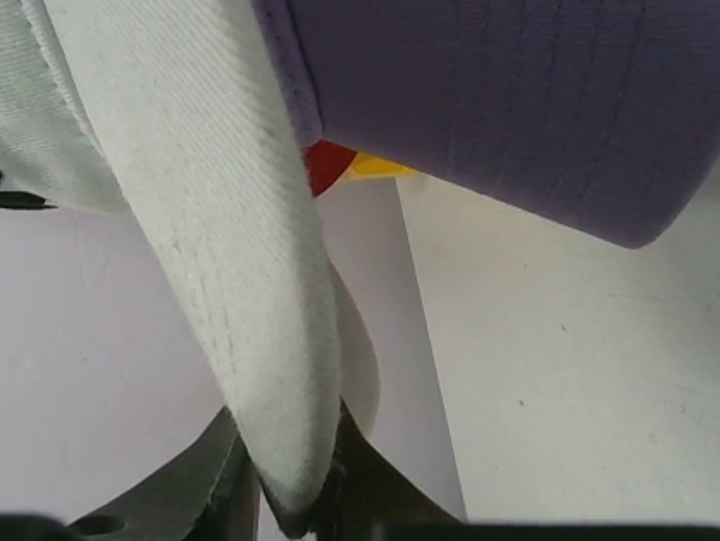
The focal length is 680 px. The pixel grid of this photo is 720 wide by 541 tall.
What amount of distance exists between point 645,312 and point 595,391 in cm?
6.7

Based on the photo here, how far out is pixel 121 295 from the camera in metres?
0.690

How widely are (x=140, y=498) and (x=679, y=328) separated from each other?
0.198 m

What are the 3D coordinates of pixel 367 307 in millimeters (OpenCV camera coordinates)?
(7, 40, 724)

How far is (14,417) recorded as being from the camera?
67.7 centimetres

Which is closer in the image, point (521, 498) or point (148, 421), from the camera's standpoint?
point (521, 498)

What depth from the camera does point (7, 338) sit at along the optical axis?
0.675m

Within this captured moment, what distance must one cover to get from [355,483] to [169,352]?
0.645 metres

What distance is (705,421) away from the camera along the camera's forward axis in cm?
22.4

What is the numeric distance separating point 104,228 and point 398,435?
38.2 centimetres

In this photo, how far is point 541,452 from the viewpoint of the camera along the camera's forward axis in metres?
0.390

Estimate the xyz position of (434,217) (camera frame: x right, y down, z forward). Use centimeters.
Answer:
(5.5, -3.8, 51.2)

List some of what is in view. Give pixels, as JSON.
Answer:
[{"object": "lavender hat", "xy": [527, 37]}]

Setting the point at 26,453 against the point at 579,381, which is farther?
the point at 26,453

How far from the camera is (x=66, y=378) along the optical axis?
26.92 inches

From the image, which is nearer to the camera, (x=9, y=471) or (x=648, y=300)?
(x=648, y=300)

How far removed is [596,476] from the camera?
12.55 inches

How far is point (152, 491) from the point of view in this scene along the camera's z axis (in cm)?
8.2
